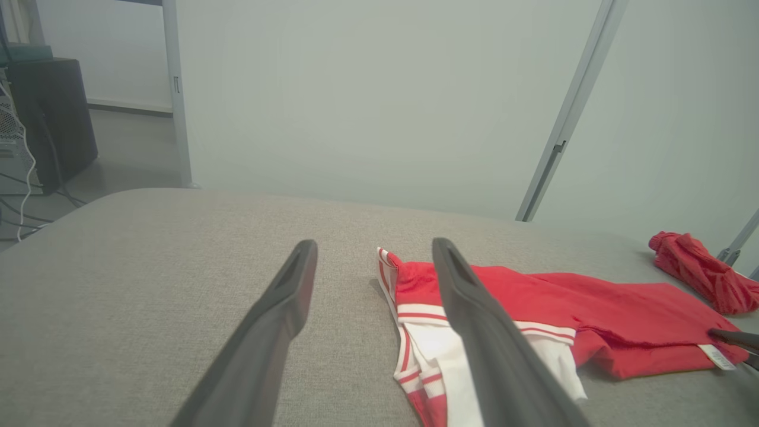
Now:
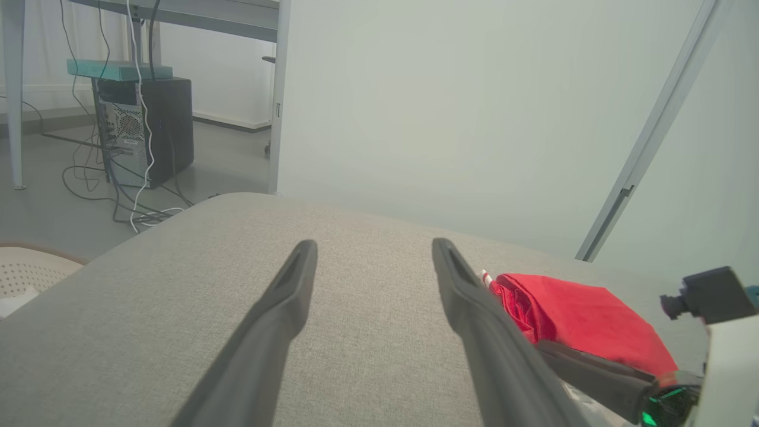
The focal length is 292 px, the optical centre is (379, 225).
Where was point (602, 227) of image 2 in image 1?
[539, 184]
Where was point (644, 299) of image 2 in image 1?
[586, 254]
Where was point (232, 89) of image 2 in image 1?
[135, 68]
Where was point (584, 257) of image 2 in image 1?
[524, 216]
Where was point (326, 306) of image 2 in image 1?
[229, 329]
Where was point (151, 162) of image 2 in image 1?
[32, 163]
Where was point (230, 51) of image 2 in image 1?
[126, 23]
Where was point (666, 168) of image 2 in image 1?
[593, 121]
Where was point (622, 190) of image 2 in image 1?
[555, 146]
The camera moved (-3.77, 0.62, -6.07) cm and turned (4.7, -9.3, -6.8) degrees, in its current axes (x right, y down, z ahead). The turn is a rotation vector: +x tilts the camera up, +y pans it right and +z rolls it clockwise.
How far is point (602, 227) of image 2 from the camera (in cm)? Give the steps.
Same point in image 1: (539, 184)
Lens distortion: small
Corrected for the turn = (539, 184) rotated by (-4.7, 9.3, 6.8) degrees = (609, 229)
Shift in x = 609 - 602 = 7 px, too small to triangulate
Estimated depth: about 86.4 cm
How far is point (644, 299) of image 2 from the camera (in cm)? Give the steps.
Same point in image 1: (586, 254)
Lens distortion: too large to triangulate
Estimated depth: about 46.0 cm
